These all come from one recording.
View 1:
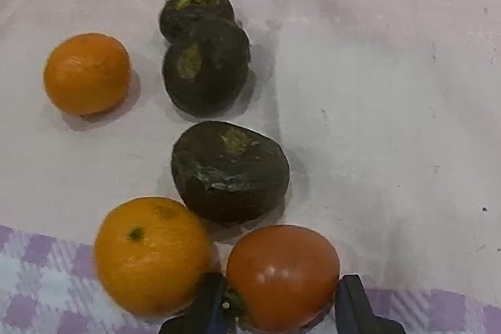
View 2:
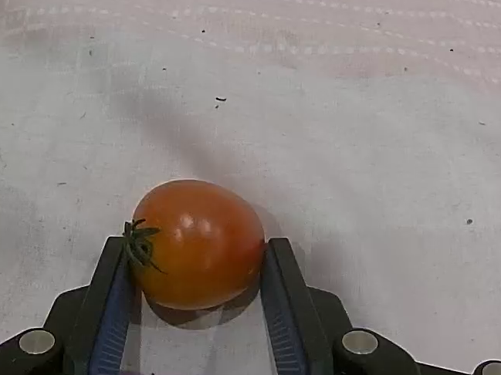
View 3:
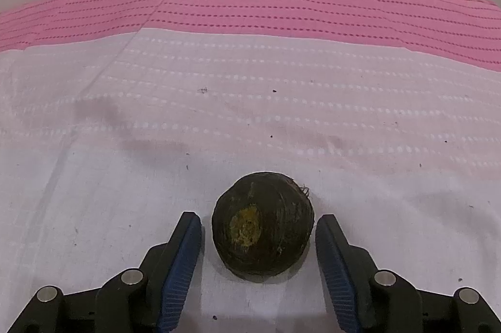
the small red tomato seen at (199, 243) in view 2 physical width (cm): 3
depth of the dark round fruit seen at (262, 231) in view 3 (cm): 10
